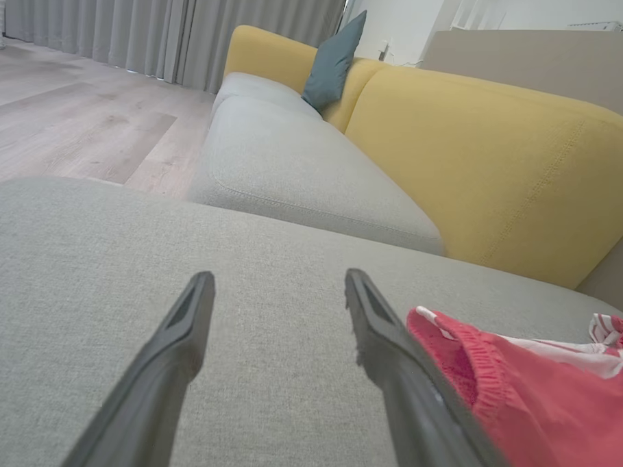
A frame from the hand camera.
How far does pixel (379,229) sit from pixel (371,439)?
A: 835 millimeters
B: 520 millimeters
B
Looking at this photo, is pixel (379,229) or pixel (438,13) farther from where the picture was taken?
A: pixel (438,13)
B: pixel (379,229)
A
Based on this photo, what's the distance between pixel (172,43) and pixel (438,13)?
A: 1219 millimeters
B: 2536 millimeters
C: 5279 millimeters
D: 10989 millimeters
B
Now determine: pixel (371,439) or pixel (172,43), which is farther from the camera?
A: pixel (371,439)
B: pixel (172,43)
B
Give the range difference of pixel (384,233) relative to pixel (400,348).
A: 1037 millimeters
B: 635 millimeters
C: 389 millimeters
B
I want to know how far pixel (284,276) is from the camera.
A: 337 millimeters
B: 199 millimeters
A
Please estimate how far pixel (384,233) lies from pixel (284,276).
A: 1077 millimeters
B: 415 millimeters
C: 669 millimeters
B
